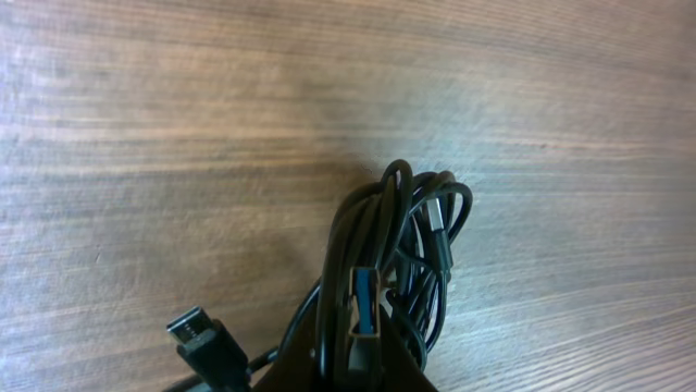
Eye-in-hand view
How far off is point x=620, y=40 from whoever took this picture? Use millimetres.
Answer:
194 millimetres
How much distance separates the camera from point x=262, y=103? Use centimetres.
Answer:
12.8 centimetres
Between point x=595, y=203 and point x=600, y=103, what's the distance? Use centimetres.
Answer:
5.9 centimetres
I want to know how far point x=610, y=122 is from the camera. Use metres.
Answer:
0.204 metres
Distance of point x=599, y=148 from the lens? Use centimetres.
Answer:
20.5 centimetres
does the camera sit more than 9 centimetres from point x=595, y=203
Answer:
Yep
